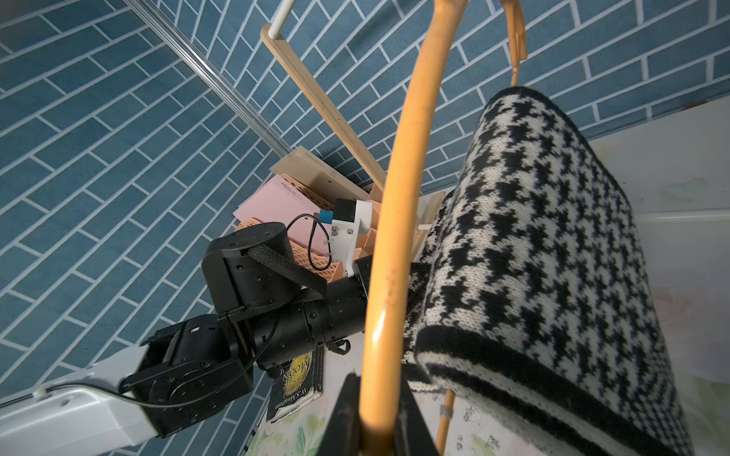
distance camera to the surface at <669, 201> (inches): 13.2
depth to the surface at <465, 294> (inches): 4.5
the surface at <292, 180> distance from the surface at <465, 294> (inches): 28.1
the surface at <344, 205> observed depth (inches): 11.6
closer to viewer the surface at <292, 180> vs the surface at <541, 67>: surface at <541, 67>
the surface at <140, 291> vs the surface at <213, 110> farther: surface at <213, 110>
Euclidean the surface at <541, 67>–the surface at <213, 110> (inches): 30.5
